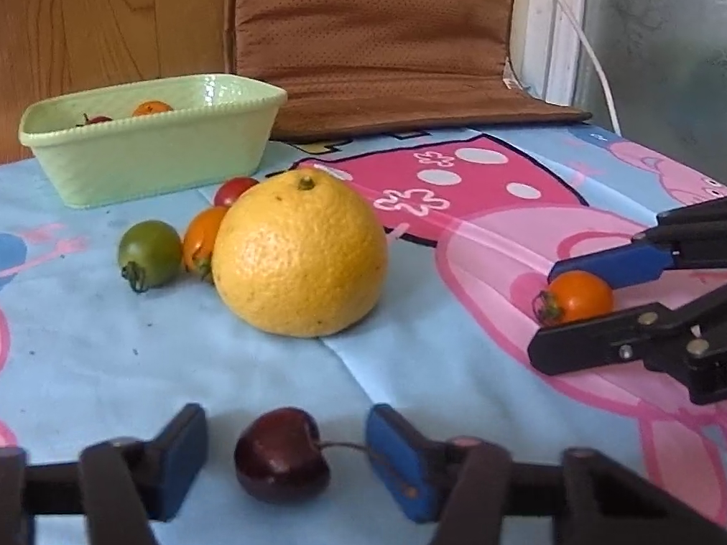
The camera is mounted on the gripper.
If you packed items into a bag while scanning the picture left to right, would the large yellow orange at 300,256 go in after the green tomato at 150,245?
Yes.

Suppose a fan blew on the green tomato at 150,245 from the side that faces the centre of the picture. Which way would it get pushed, left or right?
Left.

Which of the image's two halves, left or right, should you print if you want the green dish at 152,157 in the print?
Left.

